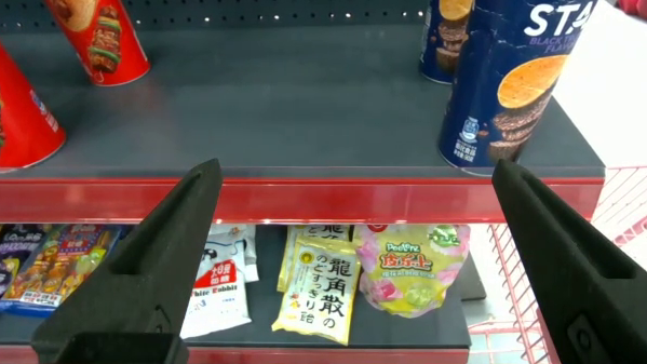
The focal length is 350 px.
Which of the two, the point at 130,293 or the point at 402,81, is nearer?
the point at 130,293

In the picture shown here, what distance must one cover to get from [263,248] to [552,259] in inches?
26.83

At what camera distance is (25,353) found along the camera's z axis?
2.097ft

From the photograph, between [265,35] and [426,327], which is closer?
[265,35]

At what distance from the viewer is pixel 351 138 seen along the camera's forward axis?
0.998 ft

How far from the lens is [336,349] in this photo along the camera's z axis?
600 millimetres

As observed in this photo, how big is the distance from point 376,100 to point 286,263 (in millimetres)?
427

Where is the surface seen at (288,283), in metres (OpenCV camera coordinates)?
(-0.064, 0.190, 0.661)

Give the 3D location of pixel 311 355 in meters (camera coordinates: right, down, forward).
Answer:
(-0.020, 0.301, 0.609)

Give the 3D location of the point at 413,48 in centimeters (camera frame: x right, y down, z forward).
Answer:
(11.0, -16.4, 43.3)

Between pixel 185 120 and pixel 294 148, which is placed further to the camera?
pixel 185 120

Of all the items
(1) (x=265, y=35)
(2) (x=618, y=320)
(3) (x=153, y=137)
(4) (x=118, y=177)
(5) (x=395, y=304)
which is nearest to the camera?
(2) (x=618, y=320)

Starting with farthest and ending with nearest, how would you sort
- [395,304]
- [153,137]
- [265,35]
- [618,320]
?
[395,304] > [265,35] > [153,137] > [618,320]

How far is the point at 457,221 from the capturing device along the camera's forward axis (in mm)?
283

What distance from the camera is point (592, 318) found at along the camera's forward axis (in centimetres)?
7.4

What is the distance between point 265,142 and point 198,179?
200 mm

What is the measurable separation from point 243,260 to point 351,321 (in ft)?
0.765

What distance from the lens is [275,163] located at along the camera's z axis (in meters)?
0.283

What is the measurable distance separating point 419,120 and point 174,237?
0.897ft

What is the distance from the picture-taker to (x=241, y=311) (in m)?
0.633

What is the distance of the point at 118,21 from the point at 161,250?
380 millimetres

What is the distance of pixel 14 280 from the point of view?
0.676 m

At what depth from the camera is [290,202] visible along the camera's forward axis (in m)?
0.273
